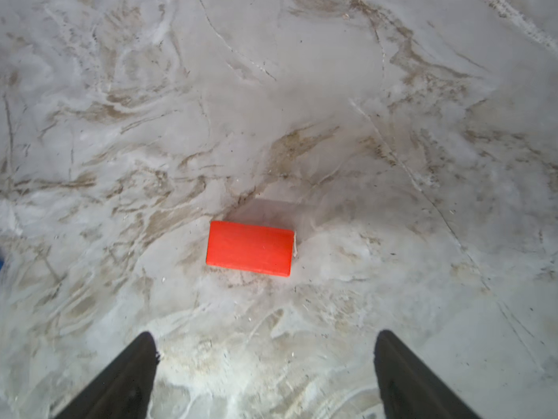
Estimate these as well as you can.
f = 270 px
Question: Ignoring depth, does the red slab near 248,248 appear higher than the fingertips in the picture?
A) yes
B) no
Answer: A

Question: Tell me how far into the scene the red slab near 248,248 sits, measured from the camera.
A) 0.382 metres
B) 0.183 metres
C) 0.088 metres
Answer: B

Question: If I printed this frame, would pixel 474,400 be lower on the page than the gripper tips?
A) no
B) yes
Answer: B

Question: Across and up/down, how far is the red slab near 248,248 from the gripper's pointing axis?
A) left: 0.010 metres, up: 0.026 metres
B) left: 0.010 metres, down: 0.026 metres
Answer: B

